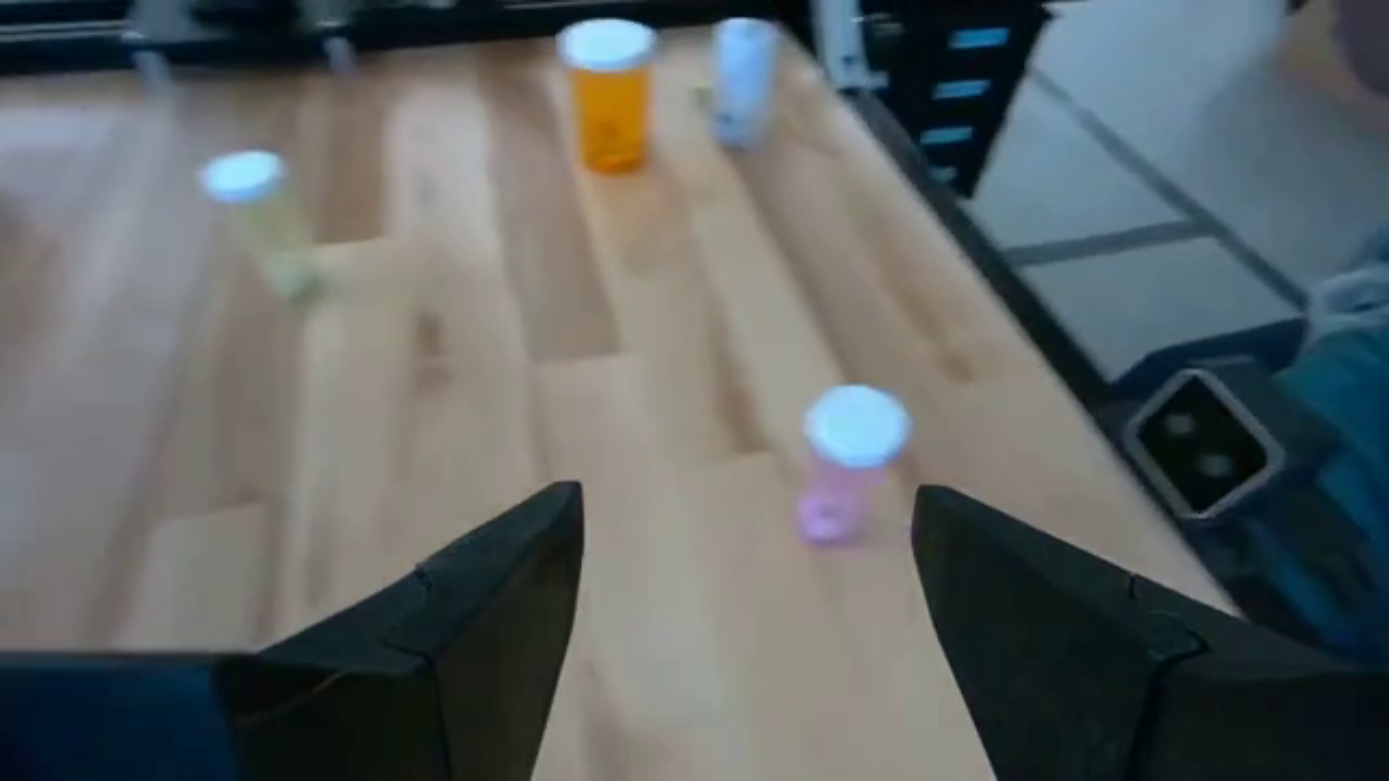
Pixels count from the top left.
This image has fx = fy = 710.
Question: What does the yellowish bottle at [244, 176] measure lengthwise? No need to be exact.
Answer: It's 6cm long.

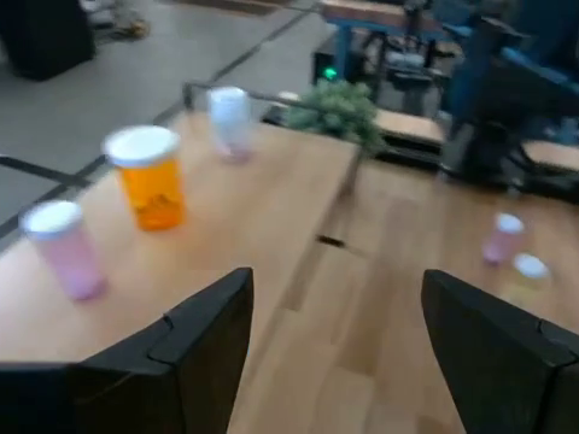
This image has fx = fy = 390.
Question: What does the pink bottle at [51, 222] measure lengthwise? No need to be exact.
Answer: It's 7cm long.

